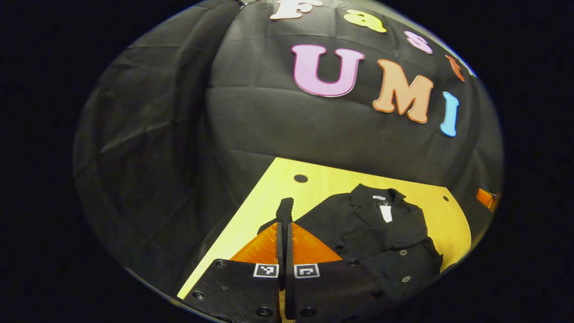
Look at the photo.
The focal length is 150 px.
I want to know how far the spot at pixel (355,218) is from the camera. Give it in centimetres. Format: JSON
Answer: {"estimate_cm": 31.5}
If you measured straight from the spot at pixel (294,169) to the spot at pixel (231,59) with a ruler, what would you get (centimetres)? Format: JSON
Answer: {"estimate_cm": 68.1}
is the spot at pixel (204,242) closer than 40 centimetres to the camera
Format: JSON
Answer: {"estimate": false}
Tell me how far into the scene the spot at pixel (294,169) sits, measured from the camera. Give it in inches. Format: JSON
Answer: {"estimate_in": 21.8}
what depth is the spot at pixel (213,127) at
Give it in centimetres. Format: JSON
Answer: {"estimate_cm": 68.7}
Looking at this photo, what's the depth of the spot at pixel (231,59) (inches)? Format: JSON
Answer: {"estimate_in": 19.9}
